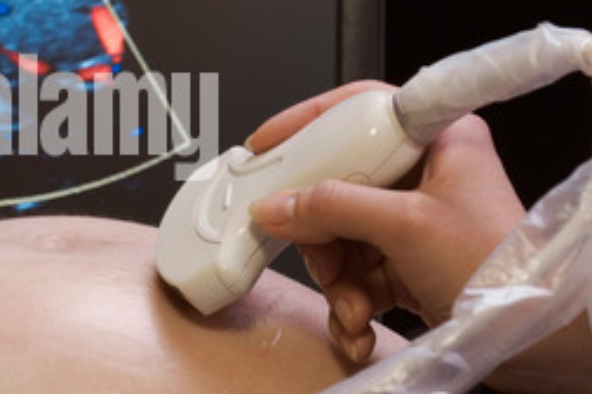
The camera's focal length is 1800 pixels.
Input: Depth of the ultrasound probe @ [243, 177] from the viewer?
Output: Close to 67.2cm.
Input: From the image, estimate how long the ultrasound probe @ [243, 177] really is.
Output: Roughly 10.5cm at its longest.
